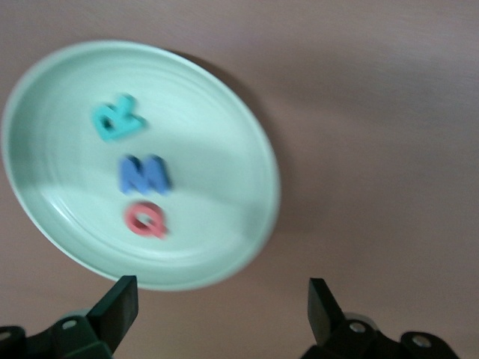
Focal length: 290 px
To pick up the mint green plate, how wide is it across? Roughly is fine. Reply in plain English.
198 mm, roughly.

